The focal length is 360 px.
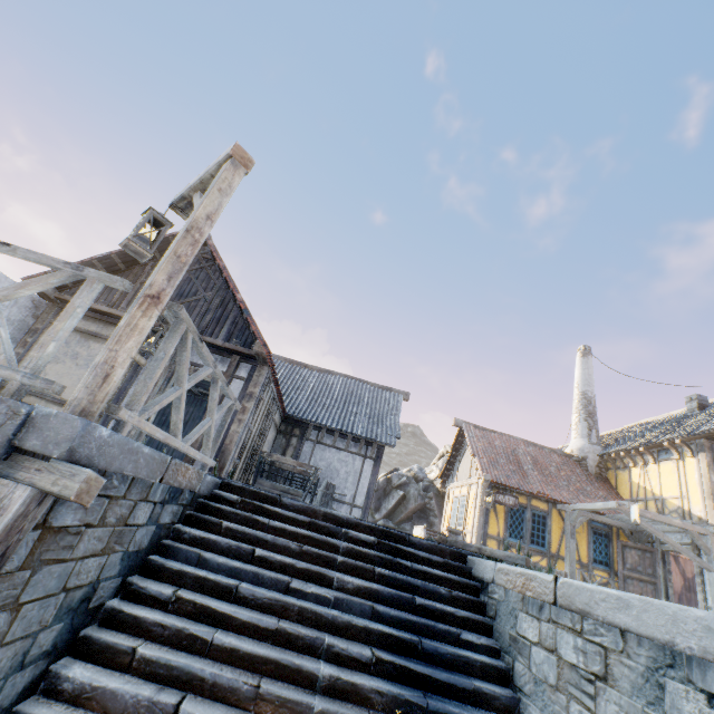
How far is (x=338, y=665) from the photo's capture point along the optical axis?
151 inches

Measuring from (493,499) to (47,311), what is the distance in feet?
50.4

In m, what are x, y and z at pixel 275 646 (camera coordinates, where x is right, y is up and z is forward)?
(-0.88, -3.09, 3.82)

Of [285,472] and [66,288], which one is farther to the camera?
[285,472]

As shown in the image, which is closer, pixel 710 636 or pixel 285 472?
pixel 710 636

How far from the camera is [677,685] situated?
245cm

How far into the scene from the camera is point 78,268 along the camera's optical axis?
2.92m

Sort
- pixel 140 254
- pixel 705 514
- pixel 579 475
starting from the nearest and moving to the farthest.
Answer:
pixel 140 254 < pixel 705 514 < pixel 579 475

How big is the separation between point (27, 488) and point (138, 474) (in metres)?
1.11

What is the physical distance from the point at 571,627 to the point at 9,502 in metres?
4.76

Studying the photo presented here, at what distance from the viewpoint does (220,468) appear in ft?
26.5

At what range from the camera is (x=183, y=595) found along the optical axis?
394 cm

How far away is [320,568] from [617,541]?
14.1m

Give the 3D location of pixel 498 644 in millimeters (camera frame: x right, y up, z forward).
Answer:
(1777, -3618, 4496)

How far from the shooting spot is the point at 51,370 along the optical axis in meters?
8.55

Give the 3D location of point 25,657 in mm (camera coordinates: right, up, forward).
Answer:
(-2500, -2265, 2689)

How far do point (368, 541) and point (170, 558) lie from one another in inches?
112

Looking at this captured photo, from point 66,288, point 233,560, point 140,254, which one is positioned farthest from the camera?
point 66,288

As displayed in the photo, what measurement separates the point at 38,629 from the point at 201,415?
39.1 ft

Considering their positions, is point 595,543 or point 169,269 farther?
point 595,543

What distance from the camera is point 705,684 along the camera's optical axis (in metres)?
2.30

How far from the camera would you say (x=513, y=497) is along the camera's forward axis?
531 inches

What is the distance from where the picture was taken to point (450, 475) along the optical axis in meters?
18.0
